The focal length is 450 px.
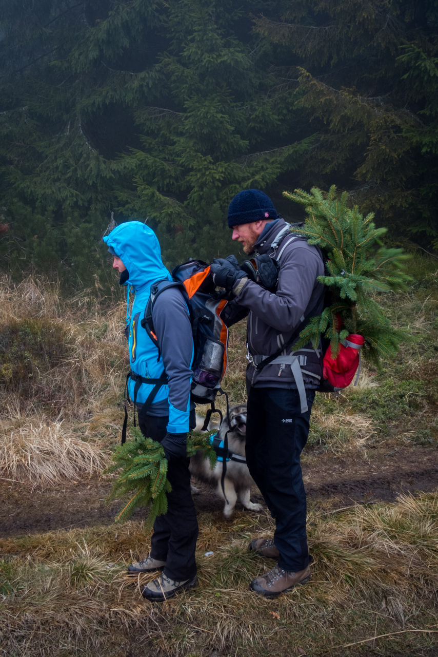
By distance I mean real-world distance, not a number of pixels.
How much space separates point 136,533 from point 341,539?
1.56 m

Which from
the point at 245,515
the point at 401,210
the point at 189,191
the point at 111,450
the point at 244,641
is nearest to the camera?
the point at 244,641

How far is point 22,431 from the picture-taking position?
16.4ft

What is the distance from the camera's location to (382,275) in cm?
272

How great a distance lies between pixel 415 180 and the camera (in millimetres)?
9344

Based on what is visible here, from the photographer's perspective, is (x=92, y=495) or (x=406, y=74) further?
(x=406, y=74)

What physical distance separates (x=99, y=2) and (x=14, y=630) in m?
13.4

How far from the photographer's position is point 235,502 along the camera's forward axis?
12.7 ft

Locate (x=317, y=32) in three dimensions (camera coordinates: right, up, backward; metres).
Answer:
(2.21, 6.68, -10.12)

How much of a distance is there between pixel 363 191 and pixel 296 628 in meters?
8.66

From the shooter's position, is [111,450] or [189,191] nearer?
[111,450]

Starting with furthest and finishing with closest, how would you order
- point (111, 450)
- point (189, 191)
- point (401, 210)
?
point (189, 191)
point (401, 210)
point (111, 450)

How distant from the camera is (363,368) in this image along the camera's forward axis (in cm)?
654

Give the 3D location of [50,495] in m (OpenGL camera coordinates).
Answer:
(-1.63, -1.61, -4.33)

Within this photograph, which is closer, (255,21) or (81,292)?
(81,292)

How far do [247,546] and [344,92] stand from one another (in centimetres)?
894

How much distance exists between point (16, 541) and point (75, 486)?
101cm

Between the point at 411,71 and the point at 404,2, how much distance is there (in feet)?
6.29

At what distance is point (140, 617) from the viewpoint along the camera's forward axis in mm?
2668

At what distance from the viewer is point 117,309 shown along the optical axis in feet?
23.9

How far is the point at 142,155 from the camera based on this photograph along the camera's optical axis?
33.8 ft

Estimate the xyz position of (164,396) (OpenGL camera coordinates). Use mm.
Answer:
(-318, -395, -2611)

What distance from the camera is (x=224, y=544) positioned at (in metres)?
3.41
